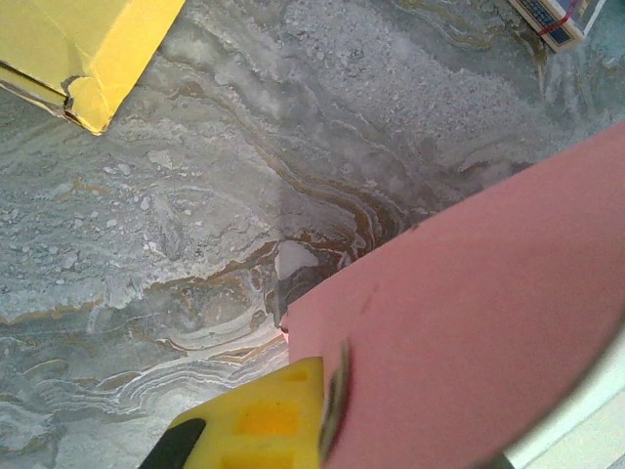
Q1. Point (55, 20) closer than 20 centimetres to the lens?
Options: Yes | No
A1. Yes

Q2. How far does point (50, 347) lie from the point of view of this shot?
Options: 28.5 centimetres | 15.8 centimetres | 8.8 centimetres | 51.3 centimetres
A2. 15.8 centimetres

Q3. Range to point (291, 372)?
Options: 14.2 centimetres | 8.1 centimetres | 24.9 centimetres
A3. 8.1 centimetres

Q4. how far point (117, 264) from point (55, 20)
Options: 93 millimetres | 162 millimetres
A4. 93 millimetres

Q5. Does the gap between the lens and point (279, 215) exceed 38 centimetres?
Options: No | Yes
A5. No

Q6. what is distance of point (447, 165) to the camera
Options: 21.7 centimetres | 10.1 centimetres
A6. 21.7 centimetres

